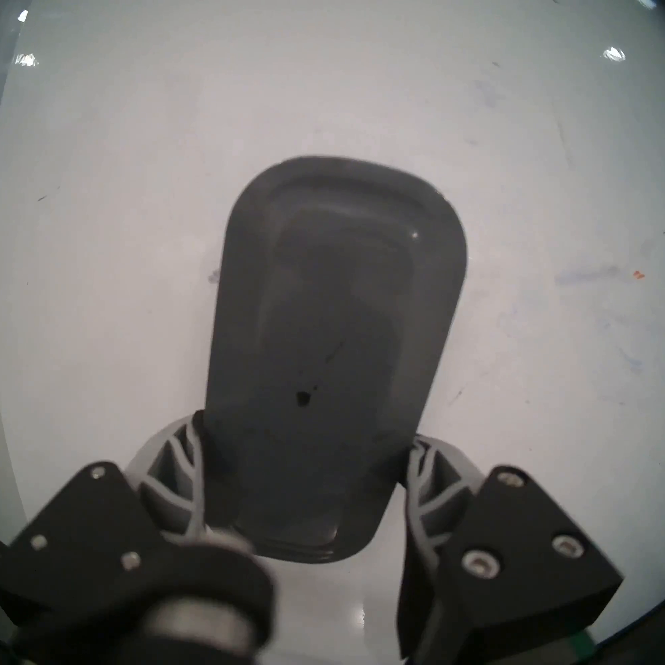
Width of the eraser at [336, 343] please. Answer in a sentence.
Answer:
To grasp the eraser at [336, 343], the gripper must open about 6.4 cm.
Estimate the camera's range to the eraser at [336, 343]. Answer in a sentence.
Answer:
The distance from the camera to the eraser at [336, 343] is 8.7 cm.
